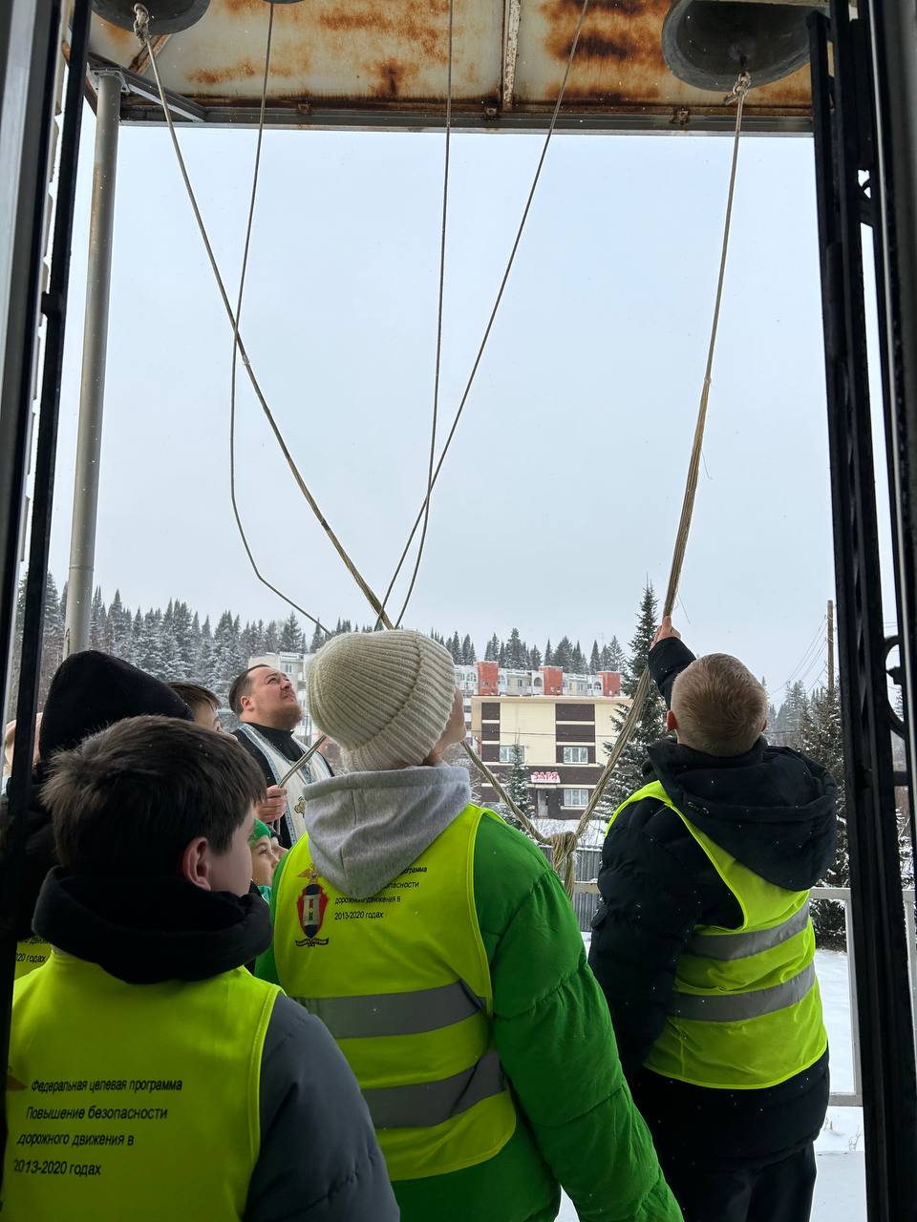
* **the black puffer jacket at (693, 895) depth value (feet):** 8.6
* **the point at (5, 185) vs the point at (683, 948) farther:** point at (683, 948)
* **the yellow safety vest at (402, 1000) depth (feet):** 7.4
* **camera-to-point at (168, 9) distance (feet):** 10.3
